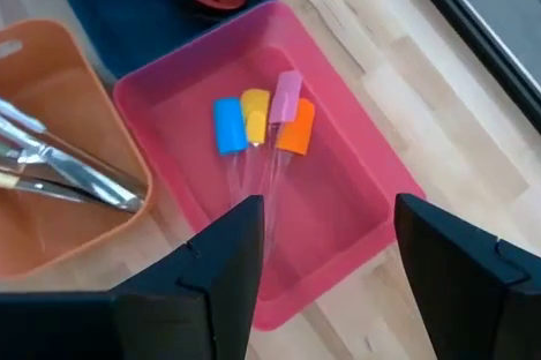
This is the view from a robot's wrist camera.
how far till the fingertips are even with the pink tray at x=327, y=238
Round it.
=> 23 cm
